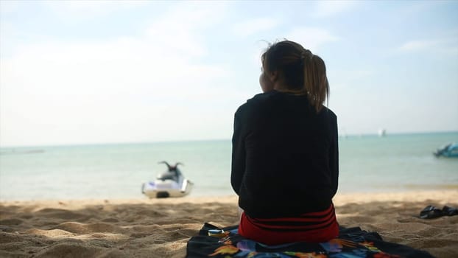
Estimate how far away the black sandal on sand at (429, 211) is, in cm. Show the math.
Edge pixels: (418, 216), (442, 212)
Real size: about 27.1 cm
Size in the image = sqrt((442 - 418)^2 + (216 - 212)^2) = 24 px
Focal length: about 370 px
Depth = focal length * real size / size in the image = 370 * 27.1 / 24 = 417.8 cm
